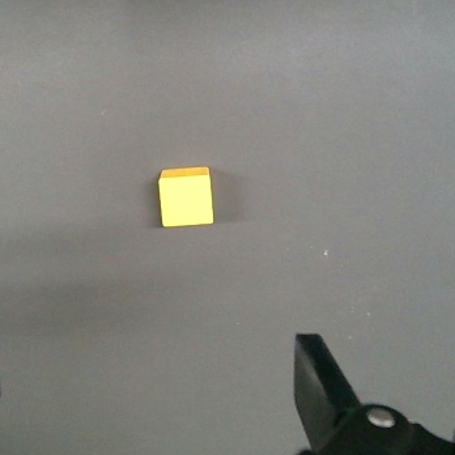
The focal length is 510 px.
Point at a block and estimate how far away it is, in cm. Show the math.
Position in the image: (185, 187)
Edges: (159, 199), (211, 195)
Size in the image = sqrt((211 - 159)^2 + (199 - 195)^2) = 52 px
Actual size: about 5.1 cm
Distance from the camera = focal length * actual size / size in the image = 510 * 5.1 / 52 = 50.0 cm
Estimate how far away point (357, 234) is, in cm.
55.3
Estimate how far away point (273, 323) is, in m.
0.574
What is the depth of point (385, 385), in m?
0.582
